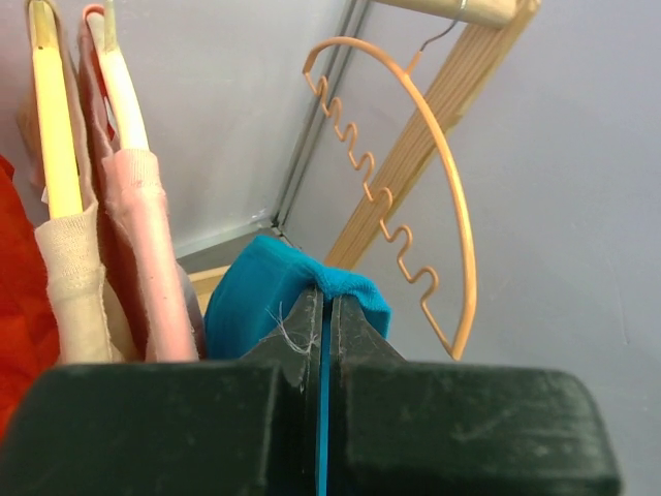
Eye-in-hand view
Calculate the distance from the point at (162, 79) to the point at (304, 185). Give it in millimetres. ~385 mm
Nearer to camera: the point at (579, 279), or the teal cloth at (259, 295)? The teal cloth at (259, 295)
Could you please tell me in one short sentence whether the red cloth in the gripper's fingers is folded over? The cloth in the gripper's fingers is teal rather than red, and it is folded over.
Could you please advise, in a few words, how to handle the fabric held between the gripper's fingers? Keep a gentle, secure grip
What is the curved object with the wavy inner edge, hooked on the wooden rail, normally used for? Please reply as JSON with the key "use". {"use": "hanging clothes"}
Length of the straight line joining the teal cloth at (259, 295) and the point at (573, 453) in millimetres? ~134 mm
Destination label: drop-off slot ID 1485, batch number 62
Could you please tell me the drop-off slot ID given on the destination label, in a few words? Slot ID 1485
